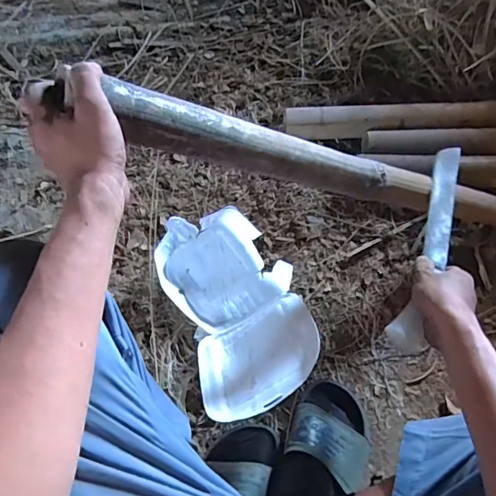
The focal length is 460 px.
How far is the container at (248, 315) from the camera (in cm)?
76.2
